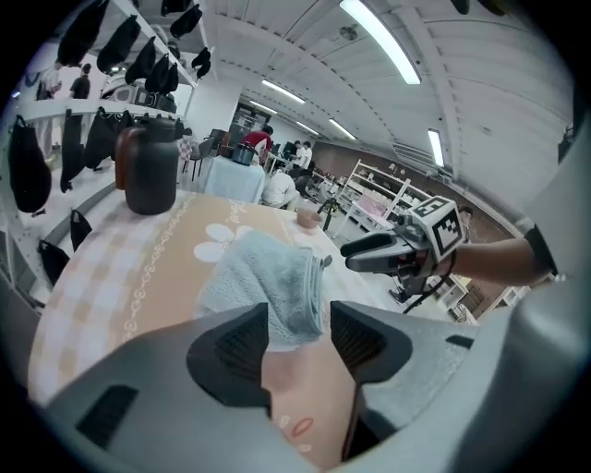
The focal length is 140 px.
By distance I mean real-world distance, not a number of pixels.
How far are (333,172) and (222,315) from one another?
19.784ft

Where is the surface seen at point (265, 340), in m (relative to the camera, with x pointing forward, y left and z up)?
(0.079, 0.021, -0.072)

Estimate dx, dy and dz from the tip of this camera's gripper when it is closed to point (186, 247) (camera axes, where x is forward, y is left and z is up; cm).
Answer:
(12.7, 22.8, 2.7)

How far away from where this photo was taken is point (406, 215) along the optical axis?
0.20m

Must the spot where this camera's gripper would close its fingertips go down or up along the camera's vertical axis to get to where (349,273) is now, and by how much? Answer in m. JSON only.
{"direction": "down", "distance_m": 0.068}

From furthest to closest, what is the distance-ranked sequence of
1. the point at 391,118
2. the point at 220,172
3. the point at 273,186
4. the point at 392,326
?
the point at 391,118 > the point at 273,186 > the point at 220,172 > the point at 392,326

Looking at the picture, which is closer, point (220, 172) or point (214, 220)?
point (214, 220)

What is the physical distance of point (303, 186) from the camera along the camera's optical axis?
13.374 feet

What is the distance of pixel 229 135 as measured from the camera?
3792 millimetres

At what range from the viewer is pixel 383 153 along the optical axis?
3.92 m

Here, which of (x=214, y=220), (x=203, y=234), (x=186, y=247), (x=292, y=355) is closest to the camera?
(x=292, y=355)

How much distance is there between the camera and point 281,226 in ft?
1.55

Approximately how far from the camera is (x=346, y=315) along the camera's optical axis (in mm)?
72

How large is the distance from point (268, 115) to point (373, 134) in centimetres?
407.0

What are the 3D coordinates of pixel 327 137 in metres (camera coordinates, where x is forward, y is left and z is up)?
(5.210, -1.326, 4.164)

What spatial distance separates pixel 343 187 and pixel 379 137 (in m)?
2.10

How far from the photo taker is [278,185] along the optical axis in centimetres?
198.9

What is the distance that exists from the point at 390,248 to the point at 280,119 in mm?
6485

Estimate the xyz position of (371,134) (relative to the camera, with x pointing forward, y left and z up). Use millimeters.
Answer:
(3575, -2403, 3189)

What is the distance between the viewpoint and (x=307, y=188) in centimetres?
423.2

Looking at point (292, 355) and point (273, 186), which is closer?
point (292, 355)

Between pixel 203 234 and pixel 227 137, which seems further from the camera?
pixel 227 137

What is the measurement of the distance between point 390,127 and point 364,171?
6.055 feet

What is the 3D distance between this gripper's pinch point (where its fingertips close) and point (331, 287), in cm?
23.5

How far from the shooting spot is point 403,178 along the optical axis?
11.133 ft

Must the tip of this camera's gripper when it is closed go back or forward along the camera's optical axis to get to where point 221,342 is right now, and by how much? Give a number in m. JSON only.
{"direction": "back", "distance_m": 0.065}

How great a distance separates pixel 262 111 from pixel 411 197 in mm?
6067
